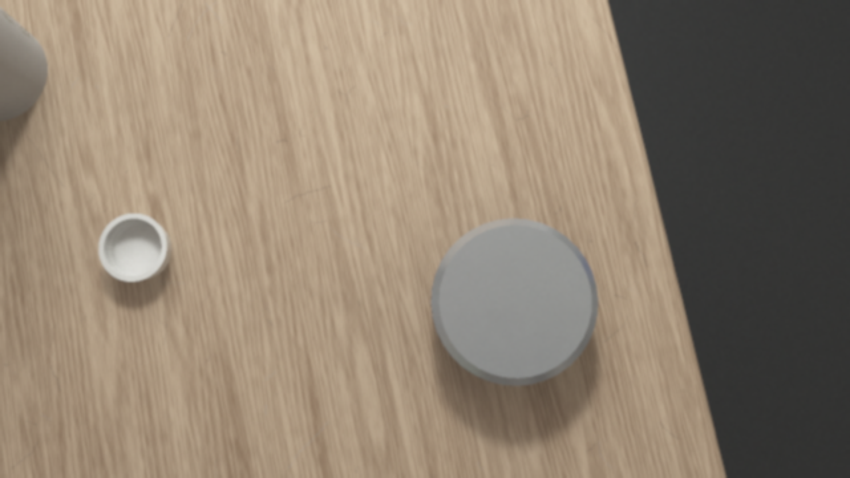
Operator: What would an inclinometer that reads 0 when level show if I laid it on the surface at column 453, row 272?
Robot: About 1°
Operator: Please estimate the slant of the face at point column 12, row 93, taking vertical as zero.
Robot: About 3°
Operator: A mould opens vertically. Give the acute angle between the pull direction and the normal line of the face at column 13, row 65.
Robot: About 87°
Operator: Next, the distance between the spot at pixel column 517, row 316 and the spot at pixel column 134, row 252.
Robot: About 21.1 cm
